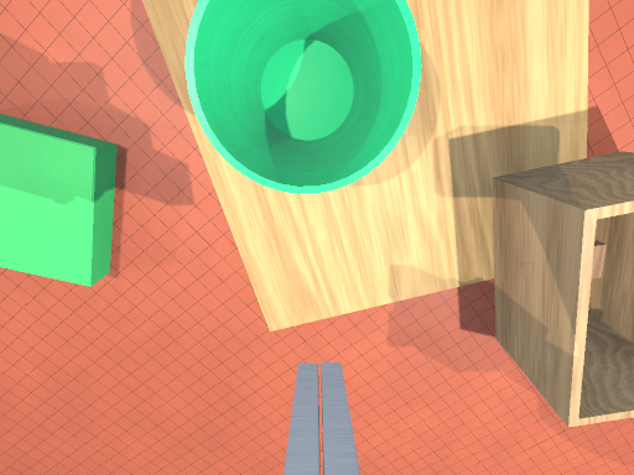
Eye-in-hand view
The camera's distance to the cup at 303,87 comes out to 18.7 centimetres.
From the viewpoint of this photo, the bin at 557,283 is 16.5 centimetres away.
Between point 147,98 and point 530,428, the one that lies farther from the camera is point 530,428.
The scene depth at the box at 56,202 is 19.1 centimetres.
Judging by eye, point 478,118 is 19.8 centimetres from the camera.
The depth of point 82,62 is 18.6 centimetres.
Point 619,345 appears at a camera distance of 21.7 centimetres.
